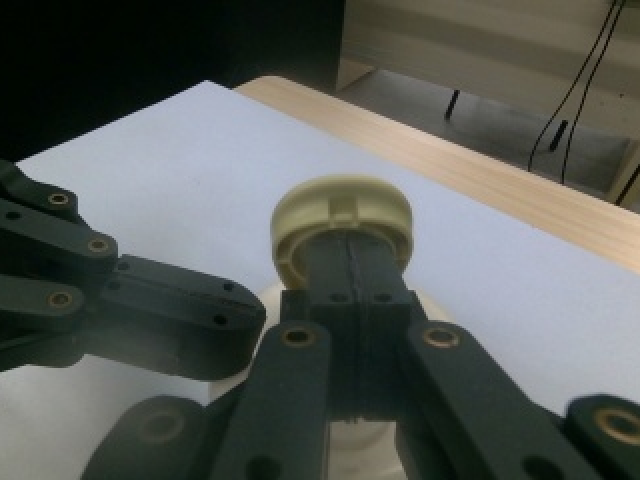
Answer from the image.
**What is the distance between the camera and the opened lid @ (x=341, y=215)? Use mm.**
141

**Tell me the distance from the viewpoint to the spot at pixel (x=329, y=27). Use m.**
1.173

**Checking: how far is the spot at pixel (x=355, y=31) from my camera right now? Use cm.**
151.8

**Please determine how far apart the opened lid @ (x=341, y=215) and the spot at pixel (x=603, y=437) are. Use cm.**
9.3

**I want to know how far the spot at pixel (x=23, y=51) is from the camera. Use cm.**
62.1

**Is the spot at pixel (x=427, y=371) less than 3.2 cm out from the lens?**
Nope.

